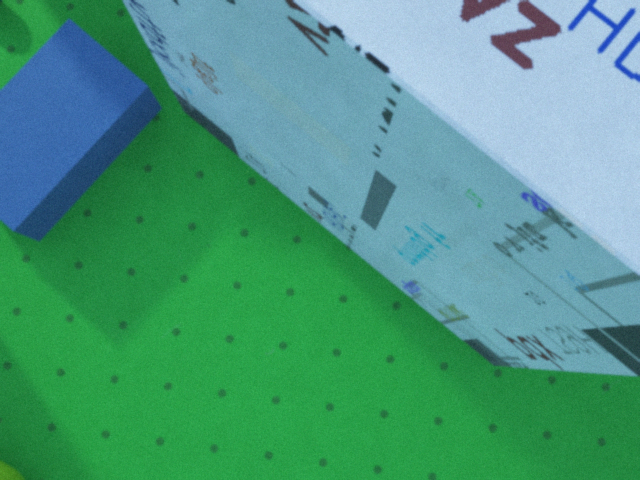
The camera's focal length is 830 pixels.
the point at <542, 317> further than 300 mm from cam no
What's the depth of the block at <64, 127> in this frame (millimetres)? 319 mm
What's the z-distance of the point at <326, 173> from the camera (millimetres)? 242 mm
